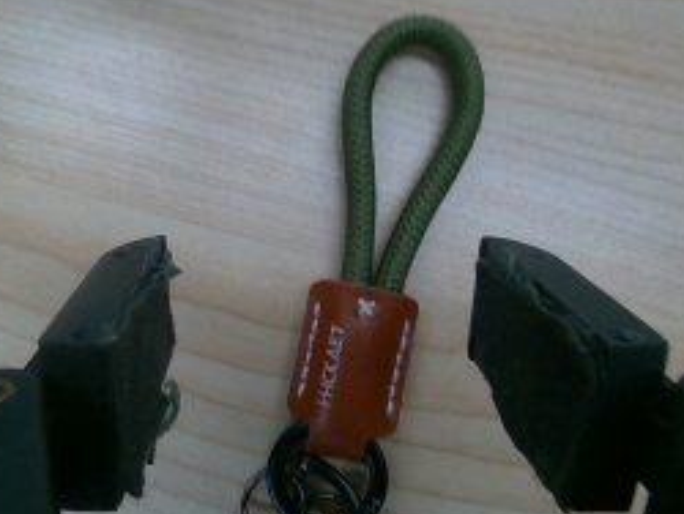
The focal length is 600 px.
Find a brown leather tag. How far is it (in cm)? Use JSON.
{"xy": [354, 364], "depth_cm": 13.1}
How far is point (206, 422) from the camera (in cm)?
14.3
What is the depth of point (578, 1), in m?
0.14
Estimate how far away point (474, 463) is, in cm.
14.2
